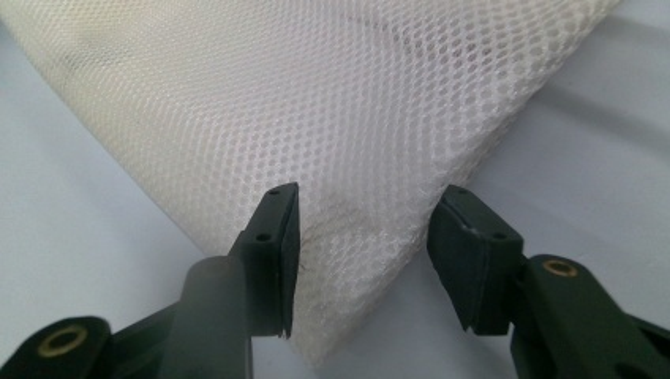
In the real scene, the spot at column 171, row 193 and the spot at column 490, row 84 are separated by 137 mm, point to point.
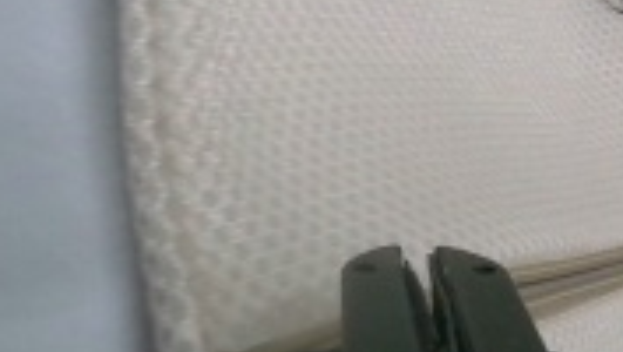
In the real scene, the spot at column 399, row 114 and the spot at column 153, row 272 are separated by 78 mm, point to point.
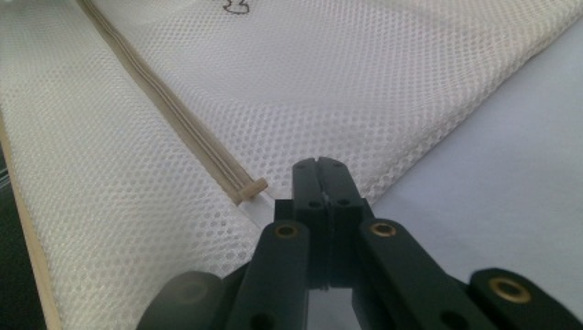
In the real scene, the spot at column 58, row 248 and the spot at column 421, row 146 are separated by 155 mm, point to point.
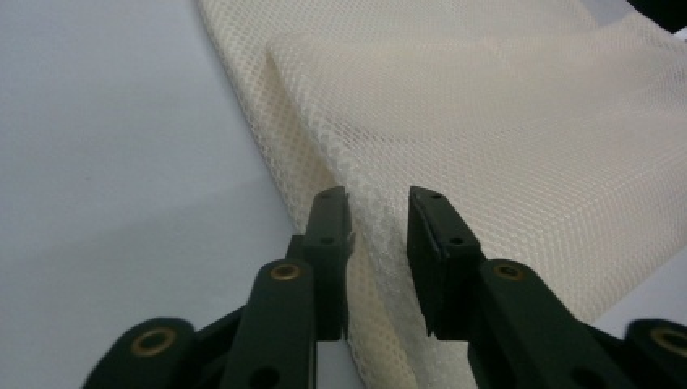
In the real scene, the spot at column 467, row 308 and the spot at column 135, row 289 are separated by 109 mm, point to point.
